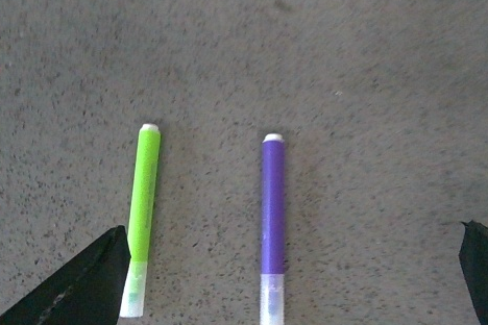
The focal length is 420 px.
Operator: How far apart are the jaw tips and the purple marker located at (273, 230)? Measure in centimetres. Tell me briefly.
Robot: 18.7cm, roughly.
Operator: Exercise: find the lateral displacement from the fingertips to the lime-green marker located at (141, 215). Measure in centimetres. Tell me briefly.
Robot: My estimate is 8.4cm to the left.
Operator: how far forward must the claw go to be level with the lime-green marker located at (141, 215)
Measure in centimetres. Tell me briefly.
Robot: The lime-green marker located at (141, 215): 14.9cm.
